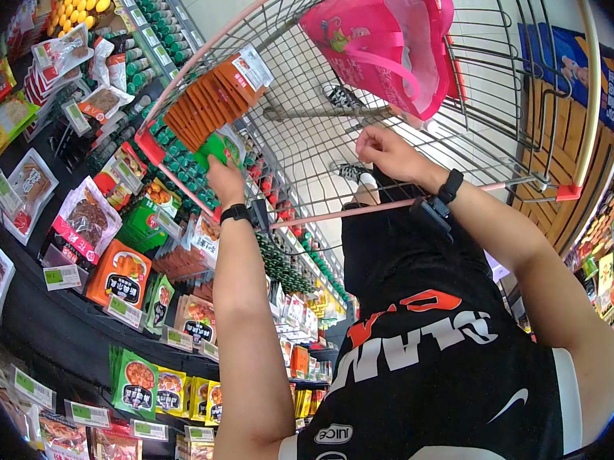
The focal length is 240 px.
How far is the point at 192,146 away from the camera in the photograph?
0.505 m

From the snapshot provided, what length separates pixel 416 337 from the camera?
0.850ft

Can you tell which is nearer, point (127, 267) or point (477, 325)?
point (477, 325)

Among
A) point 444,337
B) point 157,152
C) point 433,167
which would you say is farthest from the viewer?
point 157,152

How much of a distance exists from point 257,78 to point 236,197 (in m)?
0.300

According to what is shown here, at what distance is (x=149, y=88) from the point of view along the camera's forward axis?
1.732 ft

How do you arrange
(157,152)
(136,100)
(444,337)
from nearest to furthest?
(444,337) < (157,152) < (136,100)

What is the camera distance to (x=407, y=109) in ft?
1.266

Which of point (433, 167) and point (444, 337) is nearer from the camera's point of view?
point (444, 337)

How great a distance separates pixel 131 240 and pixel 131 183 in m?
0.299

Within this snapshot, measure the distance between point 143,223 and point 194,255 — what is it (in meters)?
0.196

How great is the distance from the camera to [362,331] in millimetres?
327

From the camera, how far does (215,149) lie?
516 mm

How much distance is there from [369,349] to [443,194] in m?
0.245

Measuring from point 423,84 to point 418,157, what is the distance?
0.222 metres

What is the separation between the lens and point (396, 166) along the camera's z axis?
1.092ft

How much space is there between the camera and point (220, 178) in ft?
1.575

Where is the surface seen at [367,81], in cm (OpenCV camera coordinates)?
(12.6, -30.8, 40.8)

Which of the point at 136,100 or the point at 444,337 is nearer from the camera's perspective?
the point at 444,337

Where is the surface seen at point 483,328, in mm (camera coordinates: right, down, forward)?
(207, 120, 202)

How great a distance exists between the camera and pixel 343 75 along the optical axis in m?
0.442

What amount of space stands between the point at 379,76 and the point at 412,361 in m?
0.475

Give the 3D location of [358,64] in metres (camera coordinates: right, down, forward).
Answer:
(0.103, -0.330, 0.376)
